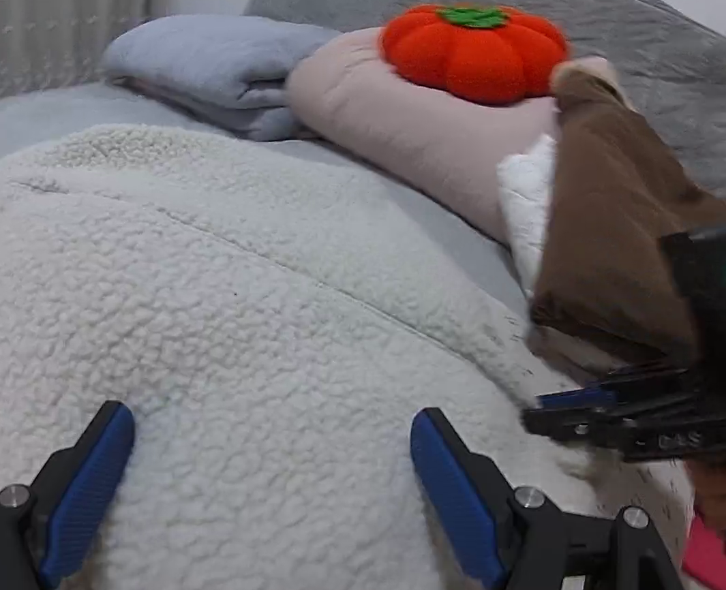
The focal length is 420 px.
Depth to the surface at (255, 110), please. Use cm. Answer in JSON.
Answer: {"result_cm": 65.4}
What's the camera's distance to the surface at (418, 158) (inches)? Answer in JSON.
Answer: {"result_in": 23.1}
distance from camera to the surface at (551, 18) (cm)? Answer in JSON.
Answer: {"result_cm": 84.4}
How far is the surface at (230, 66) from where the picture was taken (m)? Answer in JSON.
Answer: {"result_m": 0.648}
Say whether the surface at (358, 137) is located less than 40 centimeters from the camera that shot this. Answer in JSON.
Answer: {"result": false}
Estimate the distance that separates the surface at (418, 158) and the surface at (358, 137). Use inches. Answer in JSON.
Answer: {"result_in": 4.4}
